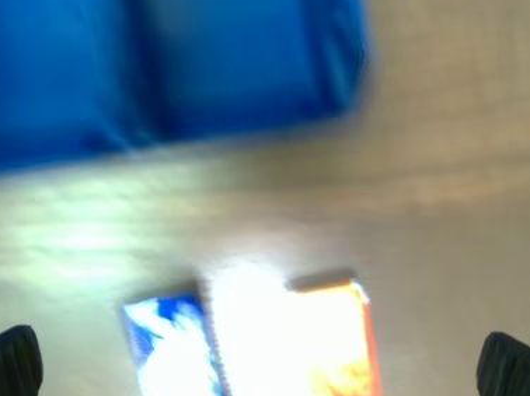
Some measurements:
[request] Checking: how far is the glossy blue packet seen at x=178, y=367 from my camera right now?
[reply] Roughly 0.251 meters from the viewpoint.
[request] In the wrist image, what vertical offset does the glossy blue packet seen at x=178, y=367 have from the end effector's pointing axis?
[reply] Just 0.125 meters down.
[request] Am I to the right of the glossy blue packet seen at x=178, y=367, meaning I should slide left? (Y/N)
[reply] Y
